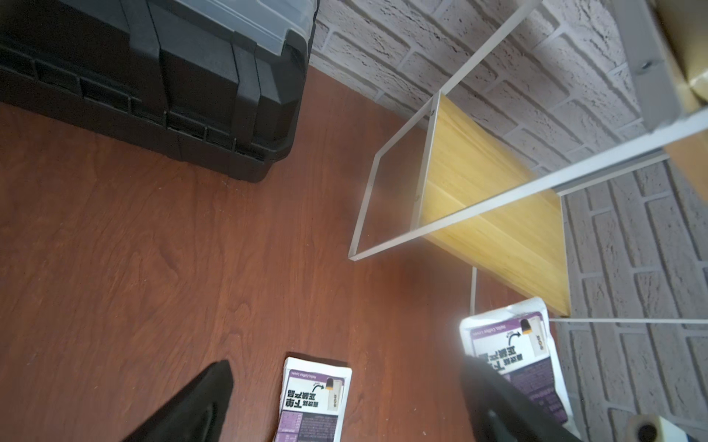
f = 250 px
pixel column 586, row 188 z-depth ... 65.4 centimeters
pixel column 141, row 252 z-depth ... 27.4 centimeters
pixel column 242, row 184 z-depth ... 34.3 centimeters
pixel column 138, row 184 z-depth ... 28.7 centimeters
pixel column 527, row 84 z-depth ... 46.4 centimeters
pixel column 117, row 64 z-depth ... 18.8 centimeters
